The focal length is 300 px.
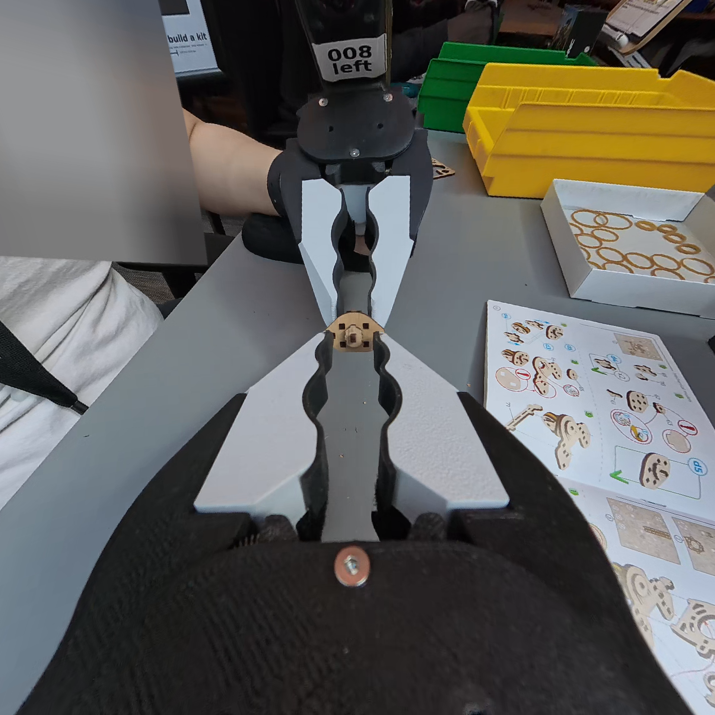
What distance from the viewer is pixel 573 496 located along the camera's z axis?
0.566 feet

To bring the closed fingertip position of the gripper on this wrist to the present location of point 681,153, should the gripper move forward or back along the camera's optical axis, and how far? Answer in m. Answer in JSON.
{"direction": "forward", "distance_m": 0.192}

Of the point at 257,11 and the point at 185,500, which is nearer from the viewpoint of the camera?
the point at 185,500

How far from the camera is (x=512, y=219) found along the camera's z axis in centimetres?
37.3

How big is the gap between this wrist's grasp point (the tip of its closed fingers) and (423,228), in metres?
0.26

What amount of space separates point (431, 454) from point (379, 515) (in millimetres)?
117

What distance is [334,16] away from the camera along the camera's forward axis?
0.463 ft

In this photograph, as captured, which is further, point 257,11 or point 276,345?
point 257,11

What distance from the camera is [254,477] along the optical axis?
0.07 meters

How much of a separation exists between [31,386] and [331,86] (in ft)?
0.95

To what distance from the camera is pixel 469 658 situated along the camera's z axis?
41 millimetres

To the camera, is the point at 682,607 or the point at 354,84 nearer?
the point at 682,607

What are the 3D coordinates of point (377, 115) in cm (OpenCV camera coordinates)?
(1.2, -14.7, 18.3)

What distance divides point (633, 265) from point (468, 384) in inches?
10.04

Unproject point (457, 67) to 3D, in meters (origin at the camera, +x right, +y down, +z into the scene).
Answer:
(0.172, -0.497, 0.515)

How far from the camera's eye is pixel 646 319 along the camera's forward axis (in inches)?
10.57

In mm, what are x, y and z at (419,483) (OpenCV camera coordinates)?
(14, 28, 67)

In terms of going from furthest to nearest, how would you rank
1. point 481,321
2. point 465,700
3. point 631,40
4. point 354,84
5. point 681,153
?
point 631,40, point 681,153, point 481,321, point 354,84, point 465,700

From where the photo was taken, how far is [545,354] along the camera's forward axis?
23.5cm

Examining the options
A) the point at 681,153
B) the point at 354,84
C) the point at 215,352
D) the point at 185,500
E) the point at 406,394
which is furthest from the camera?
the point at 681,153

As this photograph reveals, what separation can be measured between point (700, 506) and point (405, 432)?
21.6 cm

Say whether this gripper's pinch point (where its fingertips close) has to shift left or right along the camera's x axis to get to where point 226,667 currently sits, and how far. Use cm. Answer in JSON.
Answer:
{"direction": "left", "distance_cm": 1.6}

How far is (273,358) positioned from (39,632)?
0.589 ft

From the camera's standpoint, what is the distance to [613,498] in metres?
0.17

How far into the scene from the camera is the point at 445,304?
27.8 cm

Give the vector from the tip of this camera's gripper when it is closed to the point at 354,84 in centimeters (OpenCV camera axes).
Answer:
(0.0, -15.5, 3.2)

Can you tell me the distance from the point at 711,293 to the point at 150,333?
1.760ft
